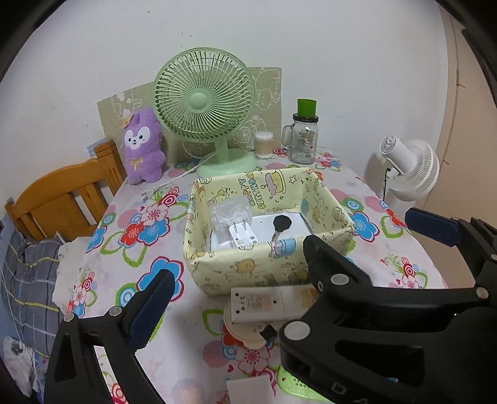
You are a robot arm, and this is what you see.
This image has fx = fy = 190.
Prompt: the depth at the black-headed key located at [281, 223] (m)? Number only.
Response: 0.330

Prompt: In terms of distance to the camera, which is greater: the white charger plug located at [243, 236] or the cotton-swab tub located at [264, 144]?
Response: cotton-swab tub

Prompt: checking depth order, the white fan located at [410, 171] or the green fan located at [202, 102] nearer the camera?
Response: green fan

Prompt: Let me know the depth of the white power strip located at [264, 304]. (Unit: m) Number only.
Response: 0.204

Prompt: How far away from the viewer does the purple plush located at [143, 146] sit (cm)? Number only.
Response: 44.1

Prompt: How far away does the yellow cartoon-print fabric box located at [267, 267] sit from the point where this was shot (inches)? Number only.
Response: 8.1

